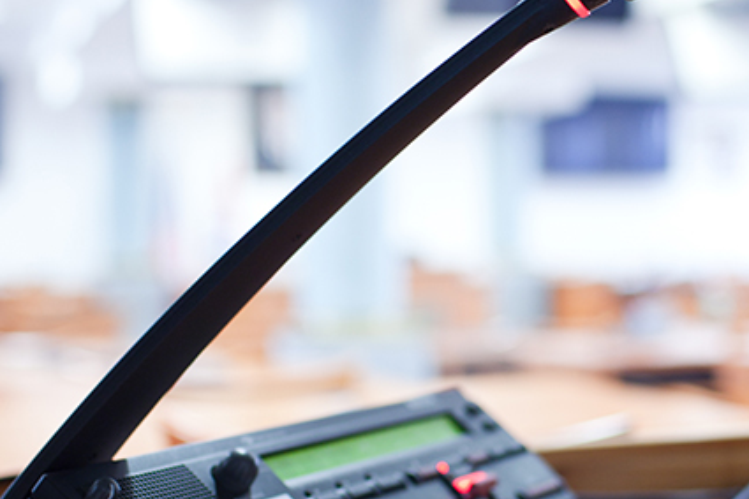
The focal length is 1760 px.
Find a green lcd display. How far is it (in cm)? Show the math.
Pixel: (362, 446)
Edges: (270, 468), (459, 424)
Span in the image = √((459 - 270)² + (468 - 424)²) = 194 px
Real span ≈ 8.8 cm
Depth = focal length · real span / span in the image = 1760 · 8.8 / 194 = 79.8 cm
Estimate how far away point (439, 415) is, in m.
0.868
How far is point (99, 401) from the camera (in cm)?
66.0
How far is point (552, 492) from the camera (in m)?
0.860
